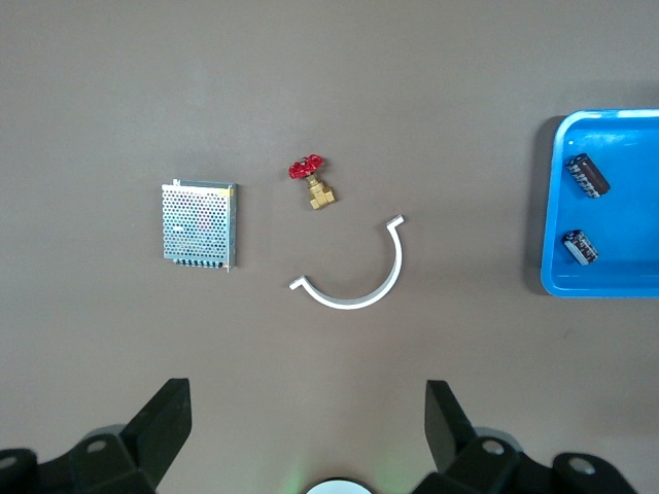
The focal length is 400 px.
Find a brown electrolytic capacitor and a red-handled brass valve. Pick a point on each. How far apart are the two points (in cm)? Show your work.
Brown electrolytic capacitor: at (582, 169), depth ≈ 54.4 cm
Red-handled brass valve: at (321, 196), depth ≈ 57.4 cm
Difference across the image ≈ 36.0 cm
Depth difference = 57.4 - 54.4 = 3.0 cm
Straight-line distance = sqrt(difference across the image^2 + depth difference^2) = sqrt(36.0^2 + 3.0^2) = 36.1 cm
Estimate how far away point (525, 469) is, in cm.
10.1
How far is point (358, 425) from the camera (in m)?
0.678
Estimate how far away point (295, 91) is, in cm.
56.8
